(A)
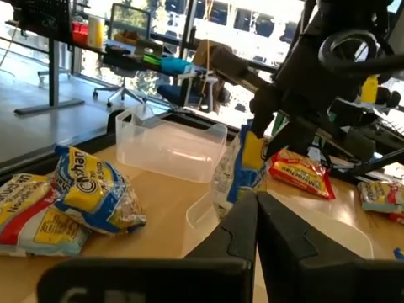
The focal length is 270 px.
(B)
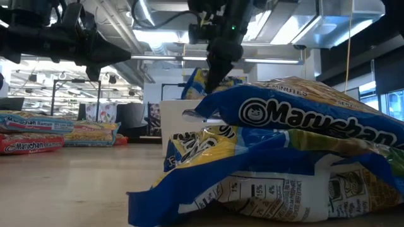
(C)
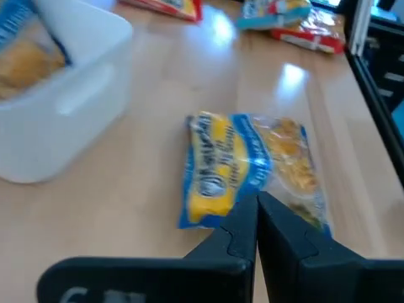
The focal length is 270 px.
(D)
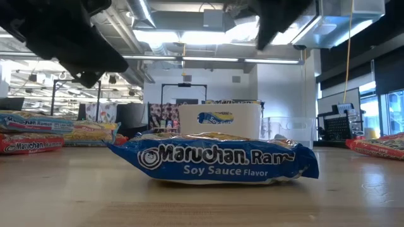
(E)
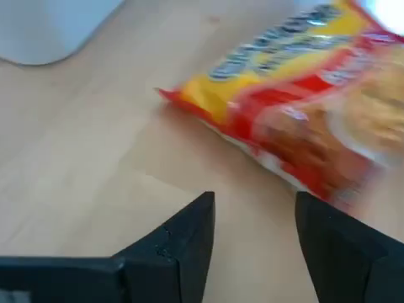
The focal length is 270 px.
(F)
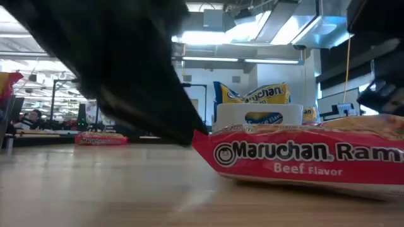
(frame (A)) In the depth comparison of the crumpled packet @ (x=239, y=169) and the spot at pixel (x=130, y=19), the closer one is the crumpled packet @ (x=239, y=169).
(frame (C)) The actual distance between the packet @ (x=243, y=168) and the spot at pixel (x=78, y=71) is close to 0.133 metres.
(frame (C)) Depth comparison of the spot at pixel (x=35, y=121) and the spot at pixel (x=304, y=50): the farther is the spot at pixel (x=304, y=50).
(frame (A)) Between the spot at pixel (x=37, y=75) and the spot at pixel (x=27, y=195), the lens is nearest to the spot at pixel (x=27, y=195).
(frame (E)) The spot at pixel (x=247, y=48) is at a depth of 0.155 metres.
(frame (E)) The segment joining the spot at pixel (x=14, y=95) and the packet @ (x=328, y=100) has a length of 0.166 metres.
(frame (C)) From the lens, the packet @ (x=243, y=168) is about 0.212 metres away.
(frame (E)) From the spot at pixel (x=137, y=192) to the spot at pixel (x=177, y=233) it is 0.070 metres.
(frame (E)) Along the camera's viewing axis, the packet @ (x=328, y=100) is 0.123 metres out.
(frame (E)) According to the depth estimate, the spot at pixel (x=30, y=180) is 0.137 metres from the camera.
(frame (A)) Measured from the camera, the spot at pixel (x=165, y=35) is 3.403 metres away.
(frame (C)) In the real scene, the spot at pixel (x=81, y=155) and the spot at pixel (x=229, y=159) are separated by 0.124 metres, point to point.
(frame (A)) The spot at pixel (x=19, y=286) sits 0.266 metres from the camera.
